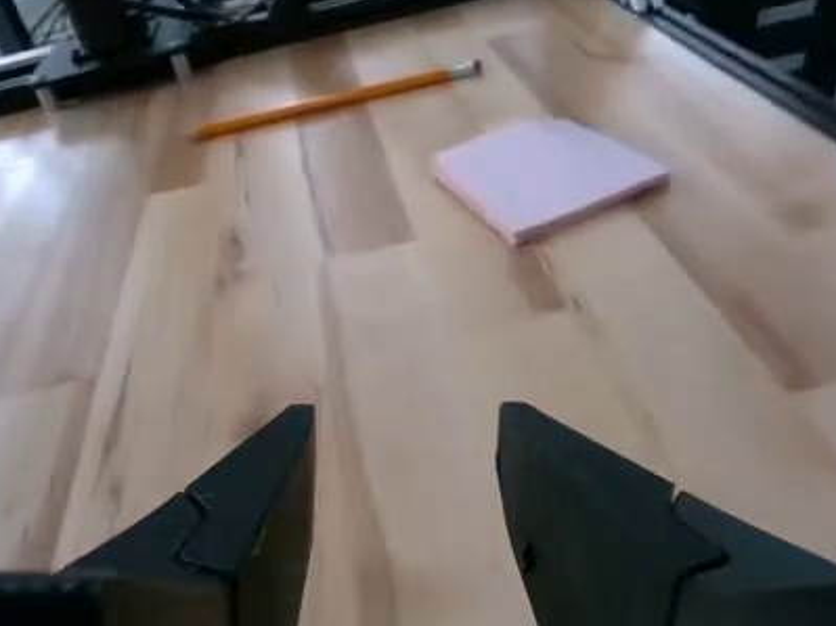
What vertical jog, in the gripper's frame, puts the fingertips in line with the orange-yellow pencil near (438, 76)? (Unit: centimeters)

Up by 5.5 centimeters.

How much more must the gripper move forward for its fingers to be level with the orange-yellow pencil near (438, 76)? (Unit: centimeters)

About 34.6 centimeters.

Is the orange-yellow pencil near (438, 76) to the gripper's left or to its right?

Right.

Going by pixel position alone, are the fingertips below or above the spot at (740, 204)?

Below.

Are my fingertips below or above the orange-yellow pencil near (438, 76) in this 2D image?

Below.

